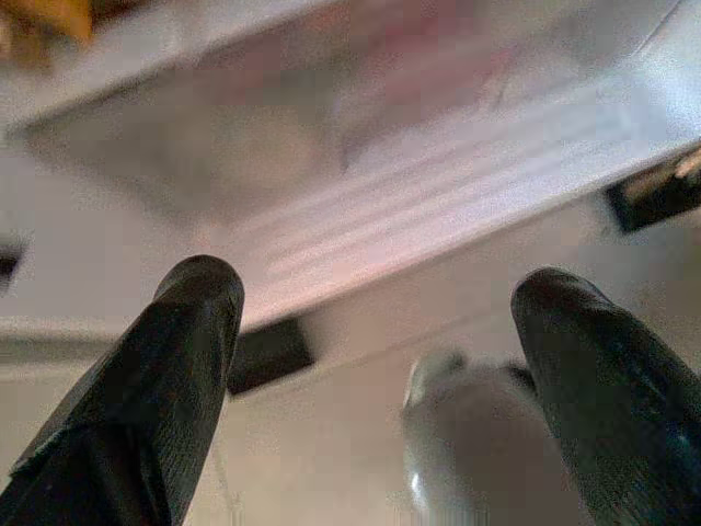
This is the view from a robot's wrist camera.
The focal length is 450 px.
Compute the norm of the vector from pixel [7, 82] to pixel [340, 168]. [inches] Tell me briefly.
Around 12.2 inches.

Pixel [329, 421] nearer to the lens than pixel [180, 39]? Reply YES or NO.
NO

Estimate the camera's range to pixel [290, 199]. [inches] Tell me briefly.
Approximately 19.5 inches.

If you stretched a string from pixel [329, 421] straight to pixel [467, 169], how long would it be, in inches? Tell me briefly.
Just about 13.6 inches.

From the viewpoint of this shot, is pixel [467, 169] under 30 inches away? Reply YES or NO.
YES

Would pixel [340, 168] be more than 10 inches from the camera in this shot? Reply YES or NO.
YES

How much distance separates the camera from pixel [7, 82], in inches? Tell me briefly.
Looks like 8.6 inches.

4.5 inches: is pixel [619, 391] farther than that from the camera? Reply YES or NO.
NO

